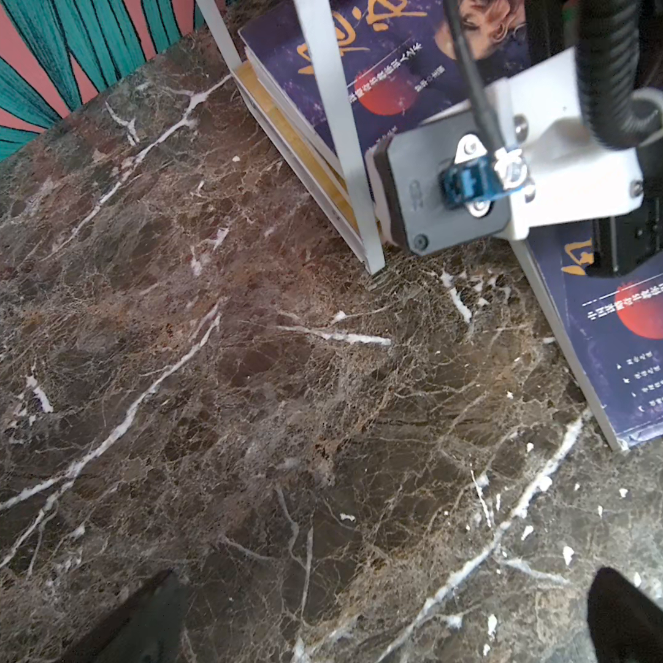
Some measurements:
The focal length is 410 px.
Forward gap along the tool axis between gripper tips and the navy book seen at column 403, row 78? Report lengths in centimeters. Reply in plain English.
Moving straight along its axis, the tool tip reaches the level of the navy book seen at column 403, row 78 after 23.1 centimeters.
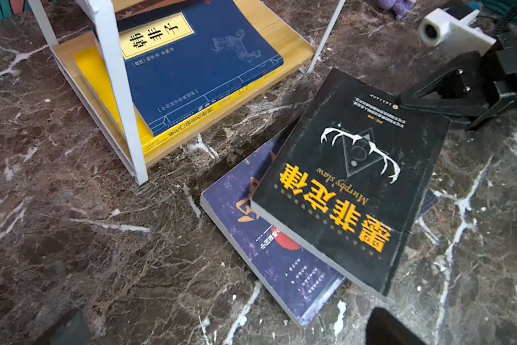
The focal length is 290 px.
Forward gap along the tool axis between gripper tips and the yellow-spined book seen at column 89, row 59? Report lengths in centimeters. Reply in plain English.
Moving straight along its axis, the tool tip reaches the level of the yellow-spined book seen at column 89, row 59 after 28.0 centimeters.
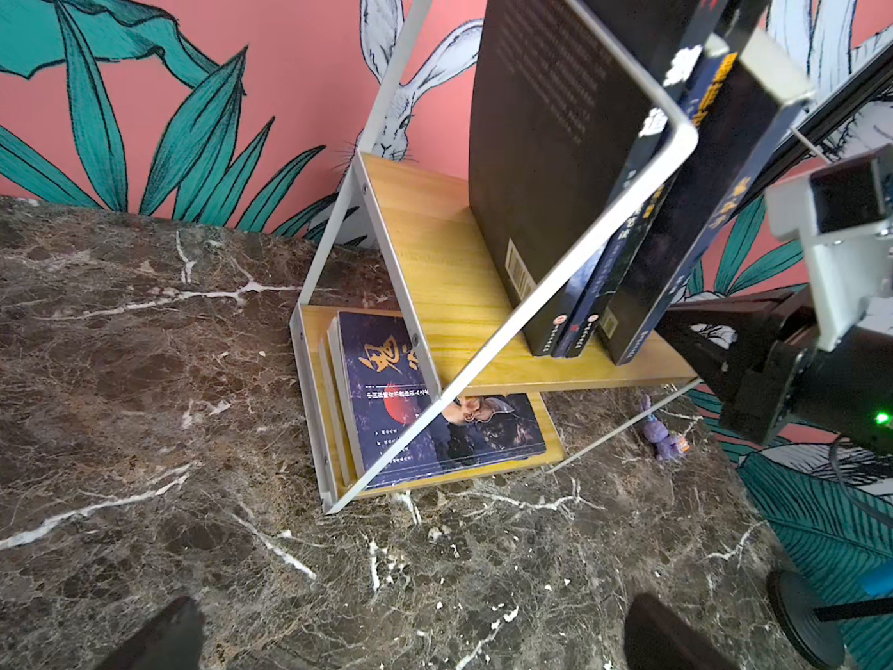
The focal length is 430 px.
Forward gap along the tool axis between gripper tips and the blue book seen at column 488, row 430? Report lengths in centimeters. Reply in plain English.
Moving straight along its axis, the tool tip reaches the level of the blue book seen at column 488, row 430 after 29.3 centimeters.
